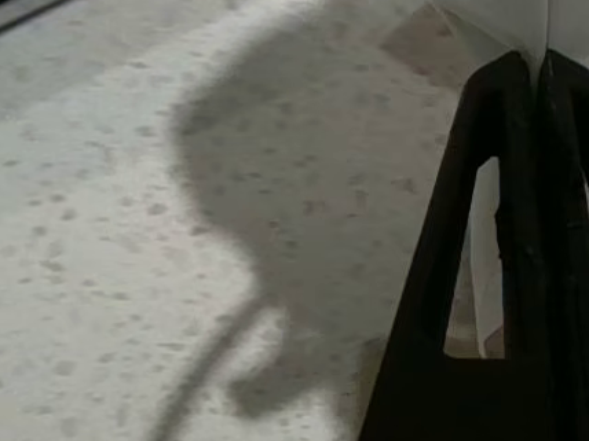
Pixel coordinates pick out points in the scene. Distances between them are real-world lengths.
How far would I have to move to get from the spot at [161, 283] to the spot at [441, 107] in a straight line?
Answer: 0.089 m
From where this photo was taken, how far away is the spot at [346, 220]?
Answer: 0.235 m
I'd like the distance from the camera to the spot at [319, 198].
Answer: 0.235 m
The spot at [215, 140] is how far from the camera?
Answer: 0.236 m
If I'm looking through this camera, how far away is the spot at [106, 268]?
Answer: 0.252 m
